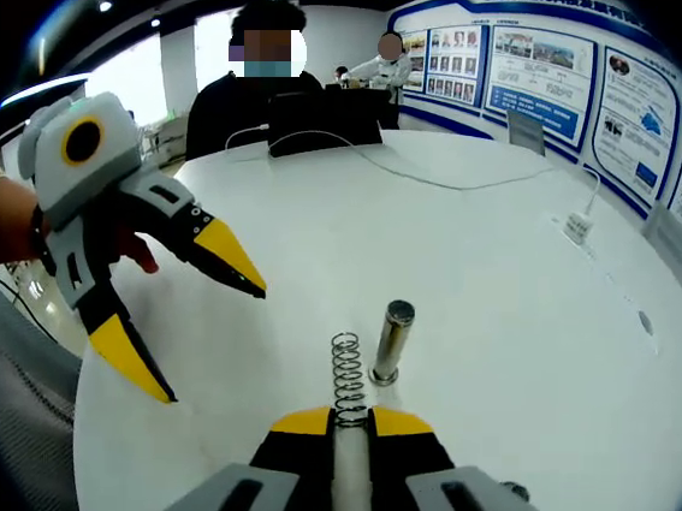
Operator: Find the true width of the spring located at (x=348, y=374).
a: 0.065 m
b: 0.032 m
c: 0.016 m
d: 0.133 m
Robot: c: 0.016 m
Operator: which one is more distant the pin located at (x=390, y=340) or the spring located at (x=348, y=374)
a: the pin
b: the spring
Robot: b: the spring
